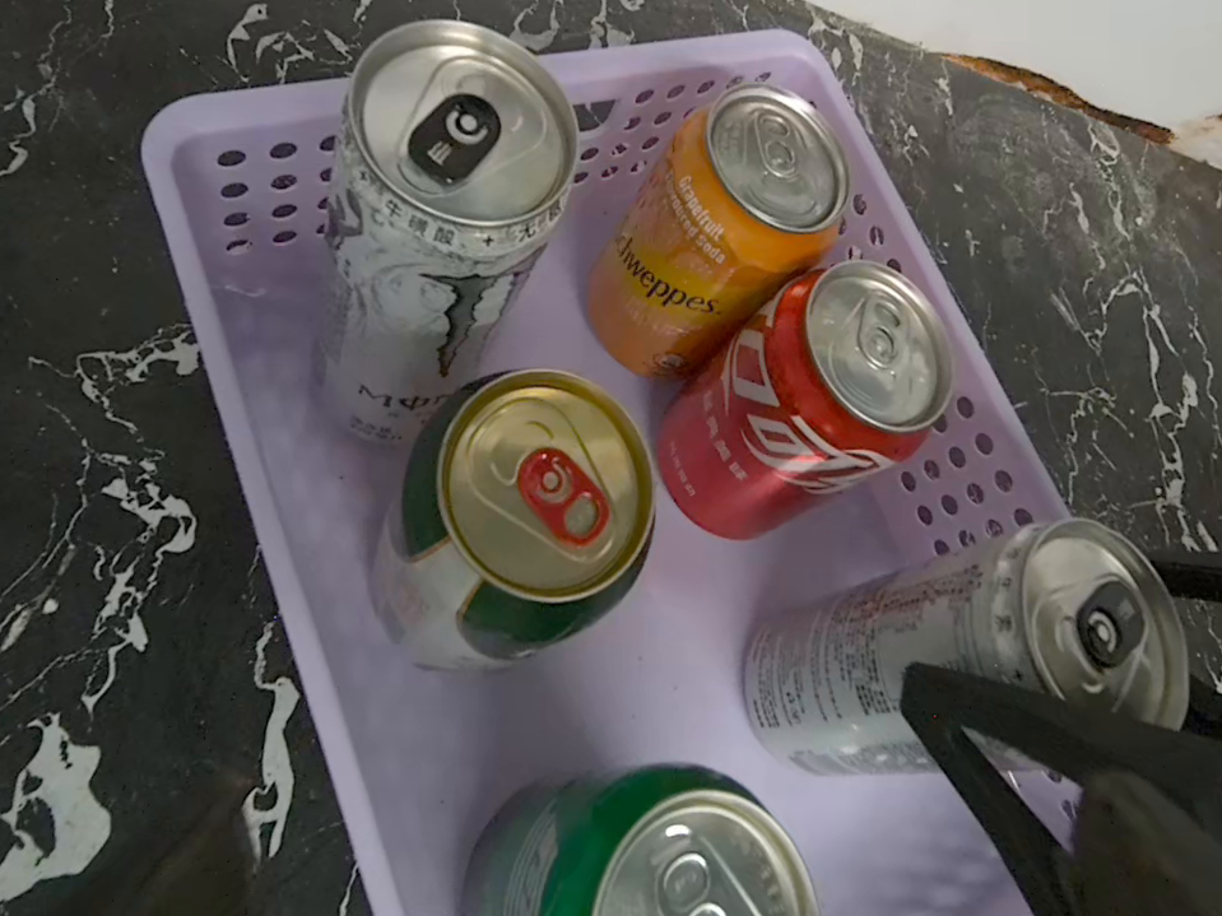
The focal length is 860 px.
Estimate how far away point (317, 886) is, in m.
0.252
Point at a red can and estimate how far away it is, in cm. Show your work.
Pixel: (803, 413)
Edge pixels: (756, 316), (847, 488)
Size in the image = sqrt((847 - 756)**2 + (488 - 316)**2) = 195 px
True size ~ 6.0 cm
Depth = focal length * true size / size in the image = 860 * 6.0 / 195 = 26.5 cm
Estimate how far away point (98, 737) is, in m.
0.246
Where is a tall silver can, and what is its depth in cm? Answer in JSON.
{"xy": [883, 666], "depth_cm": 25.3}
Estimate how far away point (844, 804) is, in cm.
32.2
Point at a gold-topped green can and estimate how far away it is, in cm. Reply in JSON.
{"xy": [524, 506], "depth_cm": 20.5}
